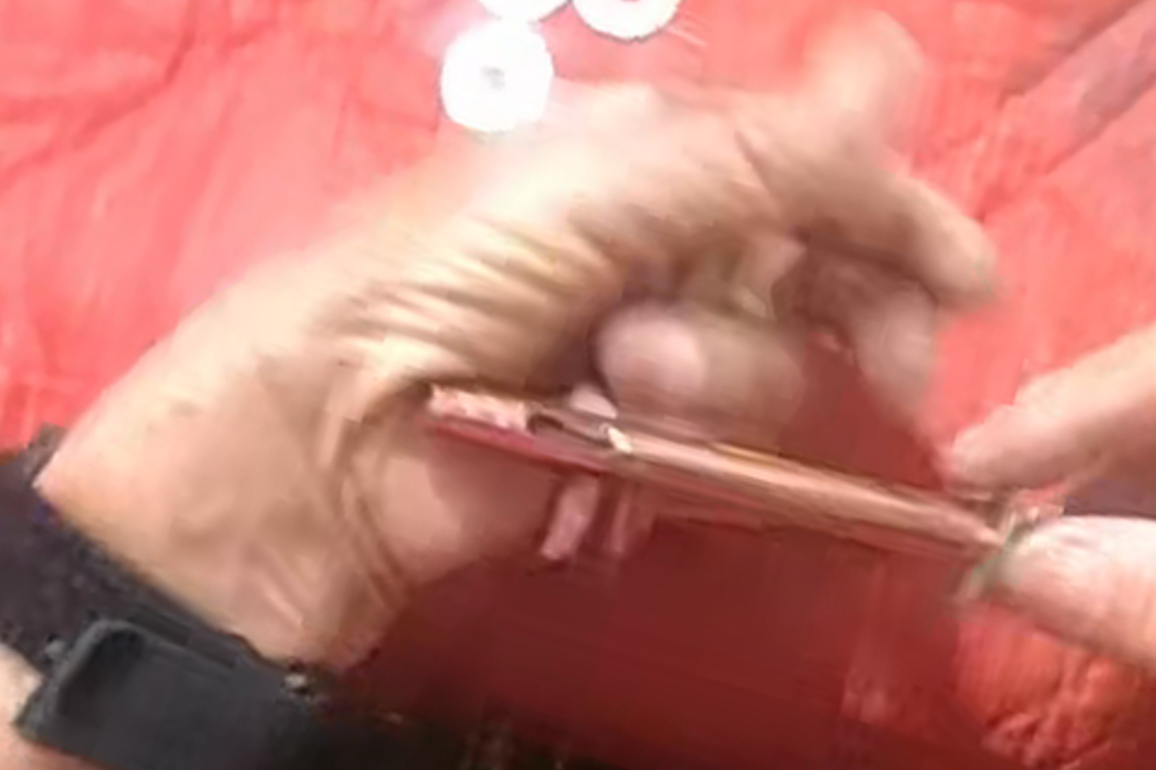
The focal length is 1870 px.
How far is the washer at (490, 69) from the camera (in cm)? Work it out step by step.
Edges: (438, 77), (555, 77)
Physical size ≈ 2.5 cm
Apparent size = 555 − 438 = 117 px
Distance from the camera = focal length × physical size / apparent size = 1870 × 2.5 / 117 = 40.0 cm
